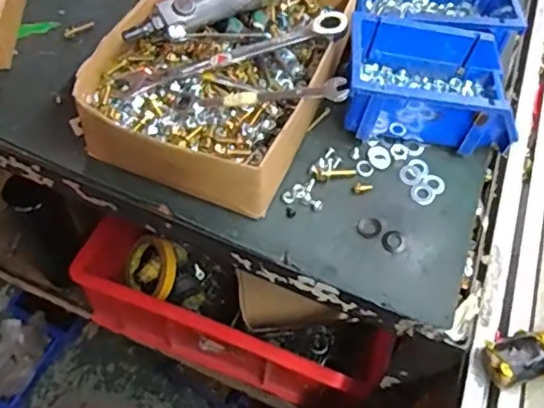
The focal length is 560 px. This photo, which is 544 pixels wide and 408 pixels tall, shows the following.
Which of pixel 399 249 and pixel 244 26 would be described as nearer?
pixel 399 249

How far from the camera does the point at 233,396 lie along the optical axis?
1105 millimetres

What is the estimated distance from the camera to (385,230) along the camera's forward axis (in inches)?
18.64

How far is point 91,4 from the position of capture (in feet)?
2.012

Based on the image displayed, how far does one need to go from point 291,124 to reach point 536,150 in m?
0.266

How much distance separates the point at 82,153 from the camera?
1.651 feet

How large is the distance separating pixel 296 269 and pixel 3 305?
0.928 metres

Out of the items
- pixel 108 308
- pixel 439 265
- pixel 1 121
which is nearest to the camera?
pixel 439 265

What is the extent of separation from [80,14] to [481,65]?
16.95 inches

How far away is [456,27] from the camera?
515 mm

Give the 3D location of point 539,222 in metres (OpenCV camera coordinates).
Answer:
(0.240, 0.015, 0.509)

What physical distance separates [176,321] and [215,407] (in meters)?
0.403

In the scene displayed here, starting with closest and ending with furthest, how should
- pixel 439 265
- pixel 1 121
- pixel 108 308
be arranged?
pixel 439 265
pixel 1 121
pixel 108 308

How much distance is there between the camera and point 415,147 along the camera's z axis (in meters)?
0.521

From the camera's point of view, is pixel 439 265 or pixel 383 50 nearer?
pixel 439 265

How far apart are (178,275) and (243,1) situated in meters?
0.446

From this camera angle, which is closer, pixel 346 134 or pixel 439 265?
pixel 439 265

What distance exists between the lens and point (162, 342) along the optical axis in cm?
81.3

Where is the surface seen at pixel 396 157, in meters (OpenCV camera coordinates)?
(0.114, -0.044, 0.514)

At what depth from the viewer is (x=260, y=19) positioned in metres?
0.538

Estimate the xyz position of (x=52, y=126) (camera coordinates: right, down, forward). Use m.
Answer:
(-0.198, -0.073, 0.511)

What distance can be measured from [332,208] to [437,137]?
12.1cm

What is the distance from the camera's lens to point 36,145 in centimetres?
50.4
